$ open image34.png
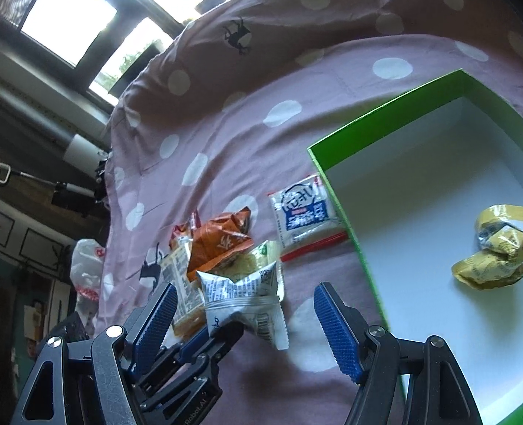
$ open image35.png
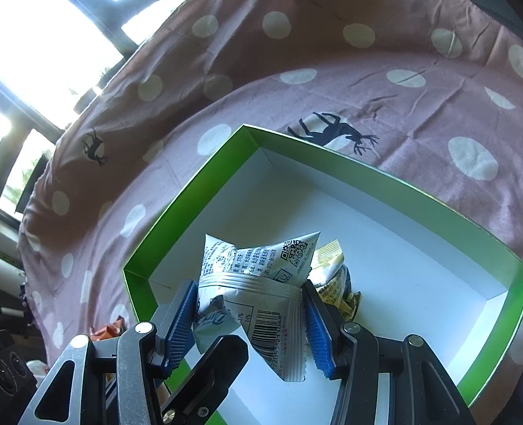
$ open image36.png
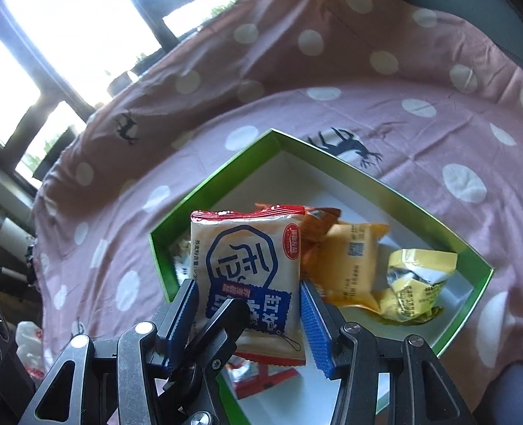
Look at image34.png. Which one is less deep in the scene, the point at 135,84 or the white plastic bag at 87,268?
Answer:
the point at 135,84
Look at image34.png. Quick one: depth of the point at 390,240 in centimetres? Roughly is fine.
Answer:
18 centimeters
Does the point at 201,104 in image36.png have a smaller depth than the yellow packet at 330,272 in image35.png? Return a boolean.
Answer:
false
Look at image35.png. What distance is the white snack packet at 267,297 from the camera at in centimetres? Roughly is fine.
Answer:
9 centimeters
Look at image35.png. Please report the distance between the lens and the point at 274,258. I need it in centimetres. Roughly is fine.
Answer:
10 centimeters
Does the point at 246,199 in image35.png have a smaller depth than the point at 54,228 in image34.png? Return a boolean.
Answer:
true
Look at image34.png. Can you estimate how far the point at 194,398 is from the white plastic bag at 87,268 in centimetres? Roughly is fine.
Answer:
86 centimeters
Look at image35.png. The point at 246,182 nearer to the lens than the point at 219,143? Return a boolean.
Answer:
true
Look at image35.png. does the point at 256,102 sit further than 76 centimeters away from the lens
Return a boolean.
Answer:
false
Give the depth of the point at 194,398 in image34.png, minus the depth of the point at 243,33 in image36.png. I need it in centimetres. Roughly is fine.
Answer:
-35 centimeters
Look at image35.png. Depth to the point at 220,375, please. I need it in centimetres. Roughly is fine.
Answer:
8 centimeters
